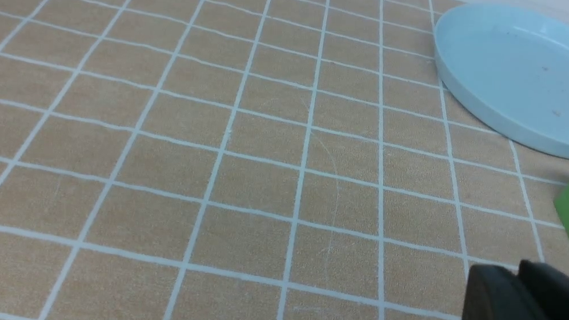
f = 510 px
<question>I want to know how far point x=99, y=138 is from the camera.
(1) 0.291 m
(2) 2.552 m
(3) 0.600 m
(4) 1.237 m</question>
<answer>(1) 0.291 m</answer>
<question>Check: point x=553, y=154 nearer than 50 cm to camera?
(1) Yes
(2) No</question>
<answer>(1) Yes</answer>
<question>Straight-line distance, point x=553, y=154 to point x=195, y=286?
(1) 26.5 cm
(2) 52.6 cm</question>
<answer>(1) 26.5 cm</answer>
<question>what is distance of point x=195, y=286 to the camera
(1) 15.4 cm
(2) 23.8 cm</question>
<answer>(2) 23.8 cm</answer>
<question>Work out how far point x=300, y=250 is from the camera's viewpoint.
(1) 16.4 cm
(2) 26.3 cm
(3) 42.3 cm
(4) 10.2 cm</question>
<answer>(2) 26.3 cm</answer>
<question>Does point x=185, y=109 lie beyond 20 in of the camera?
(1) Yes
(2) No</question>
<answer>(2) No</answer>
